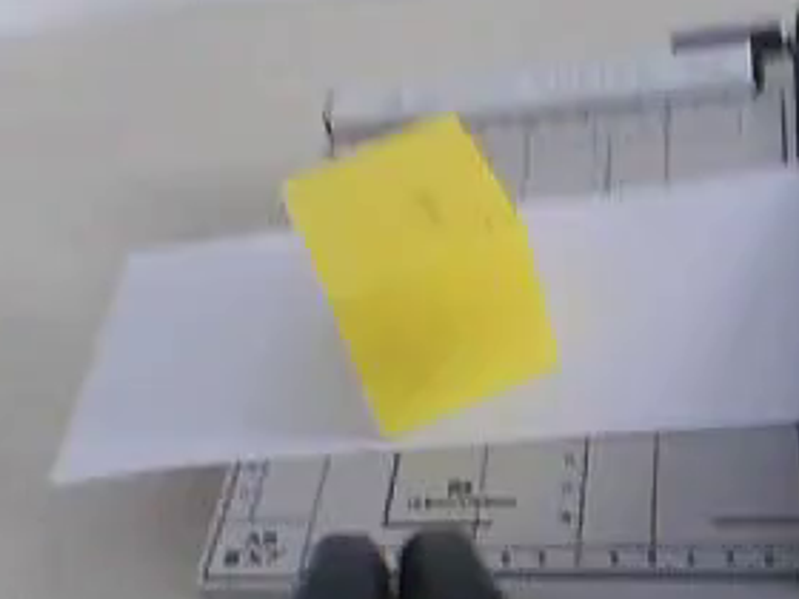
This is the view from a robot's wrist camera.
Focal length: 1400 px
### Report the longest visible dimension of the yellow cube at [412, 229]. Give it in inches.
3.3 in.

### How wide does the yellow cube at [412, 229] measure, in inches?
2.3 in.

### What's the camera's distance to the yellow cube at [412, 229], in inches?
15.8 in.

